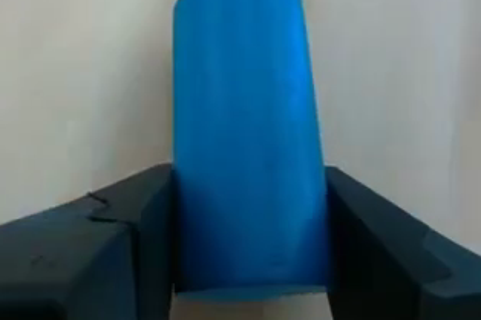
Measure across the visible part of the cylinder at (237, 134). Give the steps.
True size ~ 2.7 cm
Edges: (174, 137), (317, 132)
Size in the image = sqrt((317 - 174)**2 + (137 - 132)**2) = 143 px
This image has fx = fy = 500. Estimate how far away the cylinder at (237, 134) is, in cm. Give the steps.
Distance from the camera = focal length * true size / size in the image = 500 * 2.7 / 143 = 9.4 cm
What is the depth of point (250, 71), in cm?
9.2
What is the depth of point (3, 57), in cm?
11.3
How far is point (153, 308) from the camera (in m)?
0.076
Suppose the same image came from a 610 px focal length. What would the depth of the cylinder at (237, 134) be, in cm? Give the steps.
Distance from the camera = focal length * true size / size in the image = 610 * 2.7 / 143 = 11.5 cm
